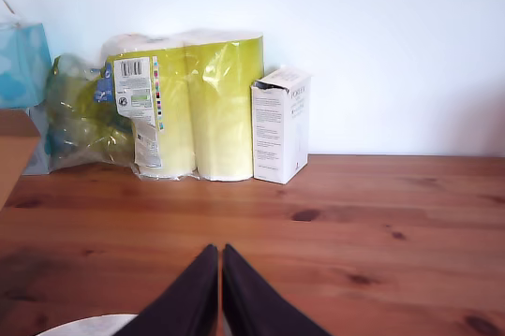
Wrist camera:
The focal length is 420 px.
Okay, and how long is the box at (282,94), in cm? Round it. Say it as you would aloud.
Seventeen centimetres
